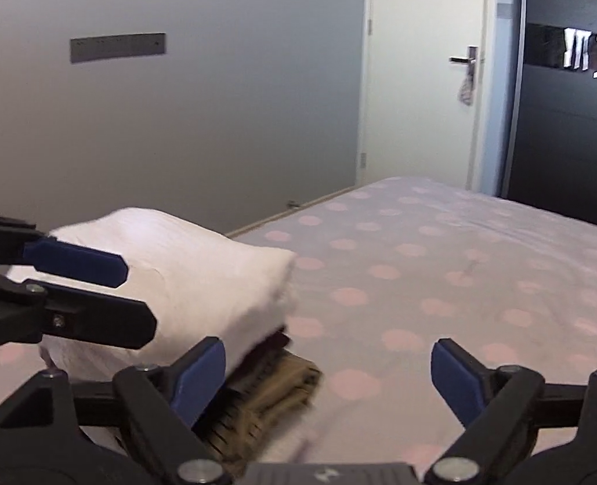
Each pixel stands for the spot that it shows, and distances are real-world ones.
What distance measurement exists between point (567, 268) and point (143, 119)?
1.651 metres

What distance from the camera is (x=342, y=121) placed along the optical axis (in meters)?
2.717

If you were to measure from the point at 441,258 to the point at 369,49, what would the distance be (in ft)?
6.705

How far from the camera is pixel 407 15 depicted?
7.841ft

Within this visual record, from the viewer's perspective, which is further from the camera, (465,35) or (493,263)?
(465,35)

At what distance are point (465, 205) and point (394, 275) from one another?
642 millimetres

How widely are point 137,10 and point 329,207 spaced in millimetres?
1127

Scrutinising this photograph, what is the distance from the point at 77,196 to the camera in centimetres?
157.8

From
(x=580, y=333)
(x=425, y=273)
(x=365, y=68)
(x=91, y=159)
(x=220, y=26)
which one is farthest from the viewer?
(x=365, y=68)

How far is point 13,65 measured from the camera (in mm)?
1220

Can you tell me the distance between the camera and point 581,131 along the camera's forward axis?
1.992 meters

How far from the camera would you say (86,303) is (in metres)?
0.146

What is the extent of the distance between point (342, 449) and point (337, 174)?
7.910 feet

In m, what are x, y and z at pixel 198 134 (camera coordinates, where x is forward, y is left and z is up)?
(1.937, 0.466, 0.493)

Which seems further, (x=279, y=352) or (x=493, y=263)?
(x=493, y=263)

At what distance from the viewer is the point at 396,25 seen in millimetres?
2464

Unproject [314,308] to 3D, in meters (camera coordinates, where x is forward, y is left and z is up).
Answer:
(0.886, -0.032, -0.135)

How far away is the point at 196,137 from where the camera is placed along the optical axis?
1943mm

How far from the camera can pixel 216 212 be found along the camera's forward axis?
2158 mm

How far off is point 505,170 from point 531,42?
79.1cm

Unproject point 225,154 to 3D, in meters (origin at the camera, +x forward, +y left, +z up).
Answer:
(2.094, 0.361, 0.429)

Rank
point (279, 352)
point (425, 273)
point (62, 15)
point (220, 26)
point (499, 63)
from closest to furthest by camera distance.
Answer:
point (279, 352)
point (425, 273)
point (62, 15)
point (220, 26)
point (499, 63)

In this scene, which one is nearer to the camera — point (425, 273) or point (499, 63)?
point (425, 273)
